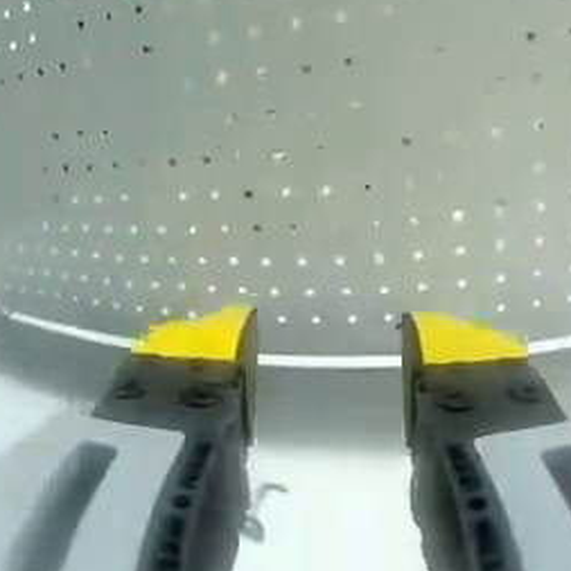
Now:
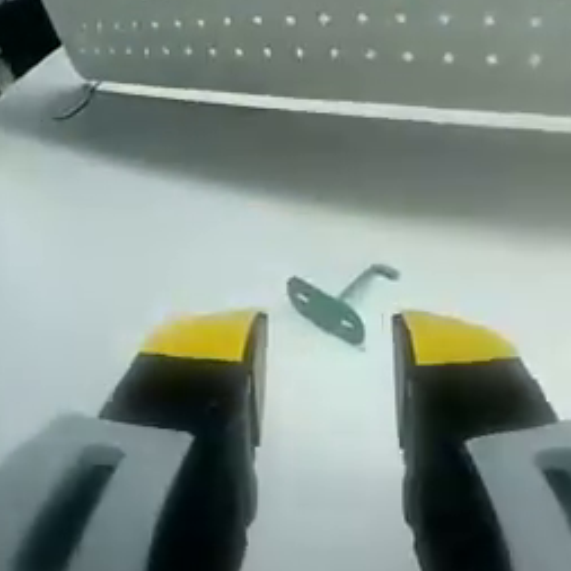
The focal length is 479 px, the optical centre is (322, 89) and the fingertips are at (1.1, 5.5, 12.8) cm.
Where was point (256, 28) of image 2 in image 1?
[169, 266]
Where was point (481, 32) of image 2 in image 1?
[373, 268]
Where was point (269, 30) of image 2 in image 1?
[181, 269]
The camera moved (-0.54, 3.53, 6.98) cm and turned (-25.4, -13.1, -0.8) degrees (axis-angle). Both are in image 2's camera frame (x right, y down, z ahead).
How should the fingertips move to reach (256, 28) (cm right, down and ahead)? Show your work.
In image 1: (169, 266)
Lens distortion: too large to triangulate
Depth by eye ≈ 32.8 cm
Right of the camera = (x − centre x) × depth / focal length = (256 − 322) × 32.8 / 479 = -4.5 cm
Down from the camera = (y − centre y) × depth / focal length = (28 − 89) × 32.8 / 479 = -4.2 cm
Offset = (right, down, depth) − fingertips = (-4.5, -4.2, 32.8) − (1.1, 5.5, 12.8) = (-5.6, -9.7, 20.0) cm
Would closing now pinch that exact spot? no
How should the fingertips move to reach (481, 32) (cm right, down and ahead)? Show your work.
In image 1: (373, 268)
Lens distortion: too large to triangulate
Depth by eye ≈ 25.9 cm
Right of the camera ≈ 9.0 cm
Down from the camera ≈ -3.2 cm
Offset = (right, down, depth) − fingertips = (9.0, -3.2, 25.9) − (1.1, 5.5, 12.8) = (7.9, -8.7, 13.1) cm
Would closing now pinch that exact spot? no
